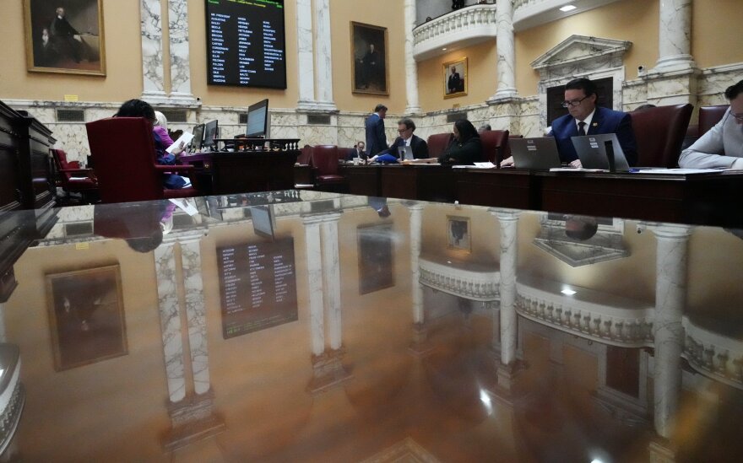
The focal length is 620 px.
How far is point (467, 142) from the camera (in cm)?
585.0
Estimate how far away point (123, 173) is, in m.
4.216
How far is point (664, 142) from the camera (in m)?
4.039
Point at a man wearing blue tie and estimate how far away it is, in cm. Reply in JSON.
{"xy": [590, 122], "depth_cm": 406.5}
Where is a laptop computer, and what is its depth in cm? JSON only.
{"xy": [599, 152], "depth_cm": 315.8}
